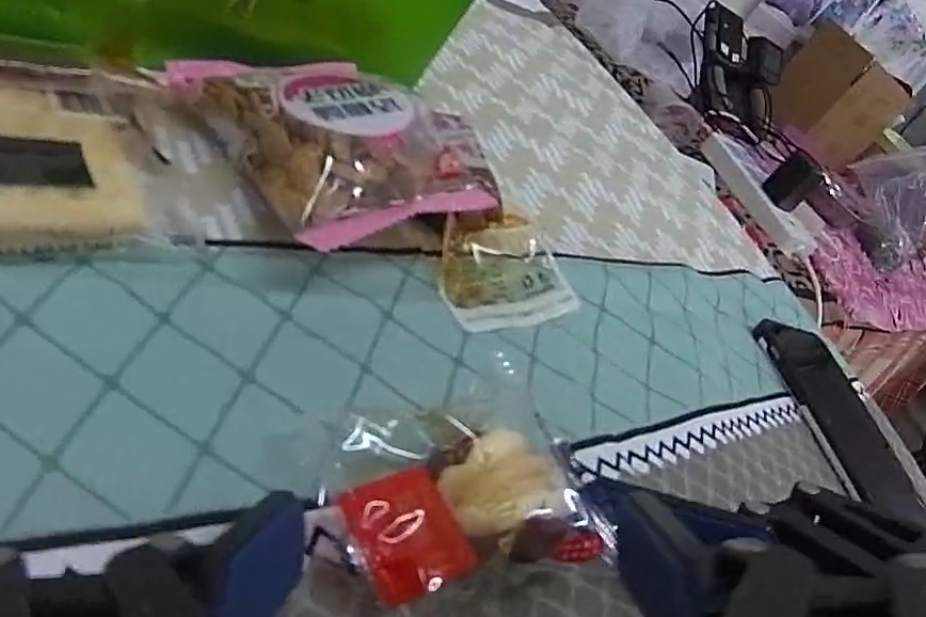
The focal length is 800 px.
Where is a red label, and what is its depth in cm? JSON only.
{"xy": [446, 513], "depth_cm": 16.5}
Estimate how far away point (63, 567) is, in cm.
12.8
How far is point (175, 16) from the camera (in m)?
0.237
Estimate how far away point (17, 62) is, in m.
0.190
